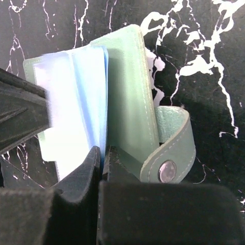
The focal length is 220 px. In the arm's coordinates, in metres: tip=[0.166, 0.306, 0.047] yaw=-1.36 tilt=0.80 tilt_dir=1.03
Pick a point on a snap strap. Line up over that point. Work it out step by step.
Snap strap: at (171, 148)
Where the gripper would land: (130, 135)
Error right in the image ≈ 0.049 m
Error up in the image ≈ 0.020 m (as if seen from straight overhead; perspective puts the point's pixel below the landing spot)
Image right, in the arm's axes = (cos(yaw), sin(yaw)) = (cos(-1.36), sin(-1.36)) = (0.209, -0.978)
Image up, in the arm's axes = (-sin(yaw), cos(yaw)) = (0.978, 0.209)
Move = error right * image right + error up * image up = 0.049 * (0.209, -0.978) + 0.020 * (0.978, 0.209) = (0.030, -0.044) m
Goal = tip + move = (0.166, 0.306) + (0.030, -0.044) = (0.196, 0.262) m
Distance to move = sqrt(0.030^2 + (-0.044)^2) = 0.053 m
Lined up before the move (within 0.02 m)? 0.053 >= 0.02, so no
